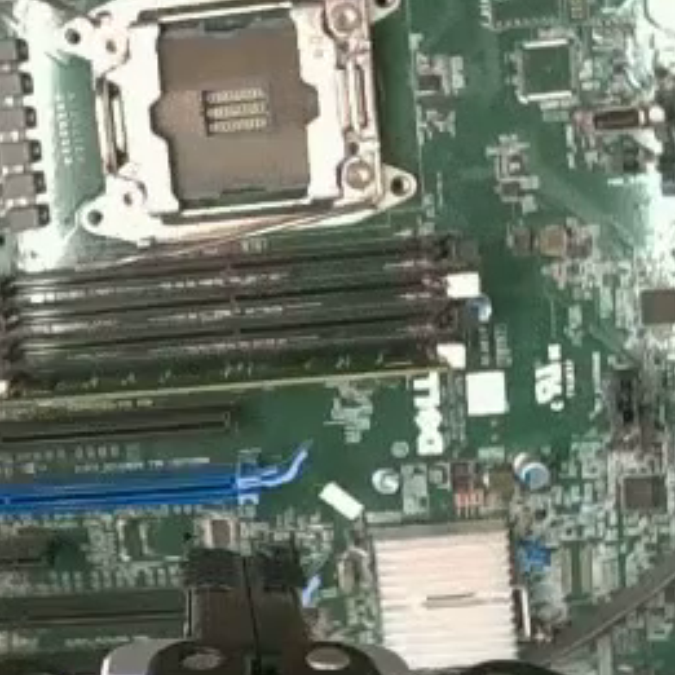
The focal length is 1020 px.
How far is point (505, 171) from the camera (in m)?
0.31
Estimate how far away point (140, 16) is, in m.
0.31
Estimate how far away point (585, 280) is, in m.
0.31
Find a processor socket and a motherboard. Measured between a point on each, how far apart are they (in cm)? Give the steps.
Processor socket: pixel (236, 89), depth ≈ 30.9 cm
Motherboard: pixel (259, 203), depth ≈ 31.1 cm
Difference across the image ≈ 3.5 cm
Depth difference = 31.1 - 30.9 = 0.2 cm
Straight-line distance = sqrt(difference across the image^2 + depth difference^2) = sqrt(3.5^2 + 0.2^2) = 3.5 cm
